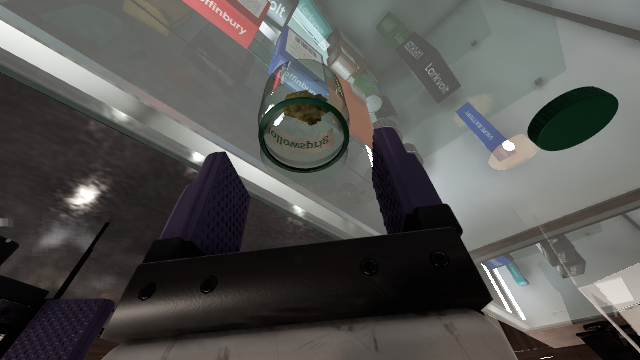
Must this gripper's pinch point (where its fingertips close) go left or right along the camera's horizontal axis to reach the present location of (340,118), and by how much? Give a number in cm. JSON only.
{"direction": "right", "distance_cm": 2.1}

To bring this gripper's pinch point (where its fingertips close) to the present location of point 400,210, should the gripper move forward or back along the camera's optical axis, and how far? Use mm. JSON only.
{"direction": "back", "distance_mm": 46}

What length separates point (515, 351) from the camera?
112.04 inches

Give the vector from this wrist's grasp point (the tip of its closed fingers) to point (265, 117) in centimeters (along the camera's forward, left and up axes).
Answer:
(0.4, 2.3, 2.9)

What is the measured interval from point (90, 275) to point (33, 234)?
83.3 centimetres

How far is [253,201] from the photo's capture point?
5.958 feet

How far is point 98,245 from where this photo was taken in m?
2.147

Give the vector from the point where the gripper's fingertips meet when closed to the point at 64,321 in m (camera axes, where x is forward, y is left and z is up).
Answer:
(0.018, 0.153, -0.097)

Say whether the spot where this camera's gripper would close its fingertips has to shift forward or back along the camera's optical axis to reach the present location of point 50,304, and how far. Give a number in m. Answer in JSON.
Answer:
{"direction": "forward", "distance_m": 0.030}

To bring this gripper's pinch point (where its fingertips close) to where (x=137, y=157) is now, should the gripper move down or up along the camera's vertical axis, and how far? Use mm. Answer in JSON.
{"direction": "up", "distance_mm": 133}

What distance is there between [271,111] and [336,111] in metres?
0.037

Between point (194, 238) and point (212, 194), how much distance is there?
2.2 cm

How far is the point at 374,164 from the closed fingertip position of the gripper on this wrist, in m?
0.038

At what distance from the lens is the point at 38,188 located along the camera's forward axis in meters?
1.605

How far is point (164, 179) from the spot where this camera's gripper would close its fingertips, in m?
1.812

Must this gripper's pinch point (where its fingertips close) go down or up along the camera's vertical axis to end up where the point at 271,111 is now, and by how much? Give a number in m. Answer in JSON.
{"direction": "up", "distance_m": 0.031}

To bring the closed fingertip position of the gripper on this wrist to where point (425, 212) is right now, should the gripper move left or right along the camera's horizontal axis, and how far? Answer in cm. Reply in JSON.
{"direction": "right", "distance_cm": 4.2}

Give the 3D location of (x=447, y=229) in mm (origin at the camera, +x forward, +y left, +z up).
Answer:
(65, -35, -14)

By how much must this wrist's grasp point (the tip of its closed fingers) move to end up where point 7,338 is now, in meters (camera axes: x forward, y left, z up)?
(0.024, 0.198, -0.112)

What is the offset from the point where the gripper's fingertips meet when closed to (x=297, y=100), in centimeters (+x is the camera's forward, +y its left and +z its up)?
(-0.2, 0.4, 3.6)
